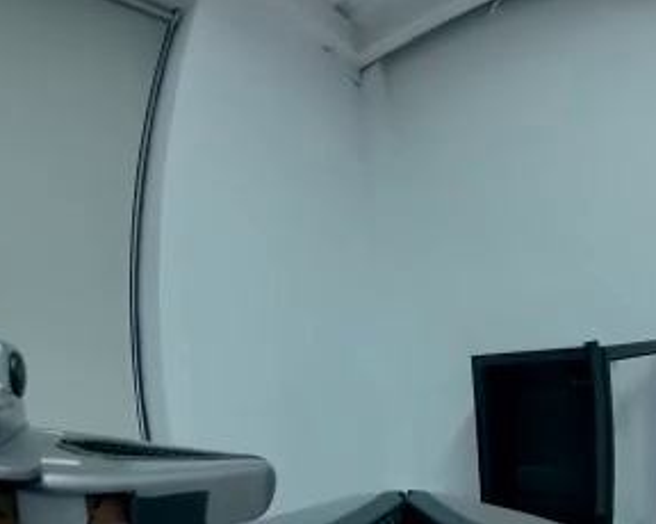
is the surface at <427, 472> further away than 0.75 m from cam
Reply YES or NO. YES.
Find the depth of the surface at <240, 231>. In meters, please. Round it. 1.3
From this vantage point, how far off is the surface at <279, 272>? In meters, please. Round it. 1.4
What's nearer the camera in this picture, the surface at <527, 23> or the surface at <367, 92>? surface at <527, 23>
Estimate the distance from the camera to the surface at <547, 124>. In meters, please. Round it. 1.3
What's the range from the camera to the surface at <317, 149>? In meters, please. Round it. 1.7
